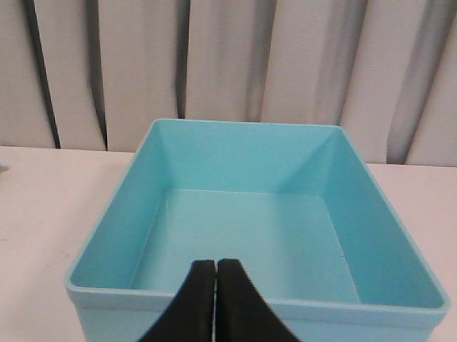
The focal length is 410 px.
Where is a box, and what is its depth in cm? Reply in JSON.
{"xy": [254, 226], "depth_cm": 49.6}
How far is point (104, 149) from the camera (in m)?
0.687
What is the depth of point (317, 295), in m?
0.397
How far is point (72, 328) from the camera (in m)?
0.362
